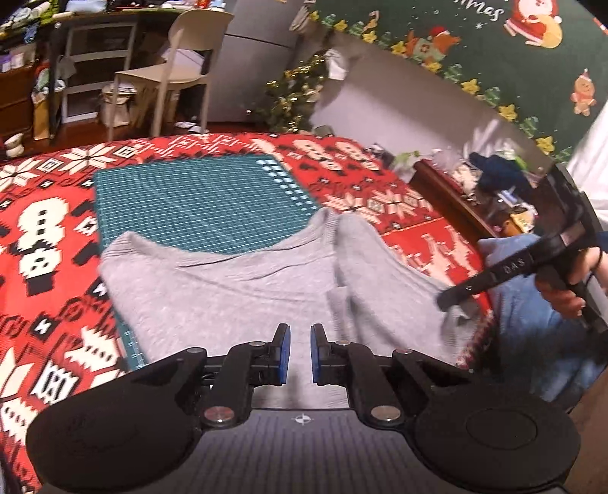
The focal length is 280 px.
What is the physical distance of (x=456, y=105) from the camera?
92.4 cm

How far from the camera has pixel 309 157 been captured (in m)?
0.521

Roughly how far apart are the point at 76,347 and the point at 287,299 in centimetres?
18.6

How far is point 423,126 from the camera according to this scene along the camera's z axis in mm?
1103

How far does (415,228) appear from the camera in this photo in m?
0.473

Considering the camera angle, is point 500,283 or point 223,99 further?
point 223,99

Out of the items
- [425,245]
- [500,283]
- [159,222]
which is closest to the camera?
[500,283]

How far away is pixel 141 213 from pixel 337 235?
0.226m

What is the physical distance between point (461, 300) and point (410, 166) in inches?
44.59

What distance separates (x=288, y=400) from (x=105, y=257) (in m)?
0.191

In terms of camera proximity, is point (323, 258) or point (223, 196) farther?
point (223, 196)

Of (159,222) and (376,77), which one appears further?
(376,77)

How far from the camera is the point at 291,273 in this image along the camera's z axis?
0.889 ft

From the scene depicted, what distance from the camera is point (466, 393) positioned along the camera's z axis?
0.061 m

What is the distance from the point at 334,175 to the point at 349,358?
456 millimetres

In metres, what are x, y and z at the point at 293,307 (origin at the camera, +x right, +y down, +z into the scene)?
(-0.009, 0.037, 0.243)

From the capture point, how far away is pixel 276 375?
0.320ft

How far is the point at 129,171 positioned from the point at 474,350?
20.50 inches

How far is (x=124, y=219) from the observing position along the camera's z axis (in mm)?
259

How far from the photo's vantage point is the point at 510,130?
0.760 m

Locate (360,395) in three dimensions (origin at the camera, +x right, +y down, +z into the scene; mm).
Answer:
(15, 34, 67)

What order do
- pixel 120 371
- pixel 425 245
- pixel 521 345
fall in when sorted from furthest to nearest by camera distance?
pixel 425 245
pixel 521 345
pixel 120 371

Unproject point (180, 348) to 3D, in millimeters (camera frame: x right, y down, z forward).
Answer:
(-87, 59, 181)
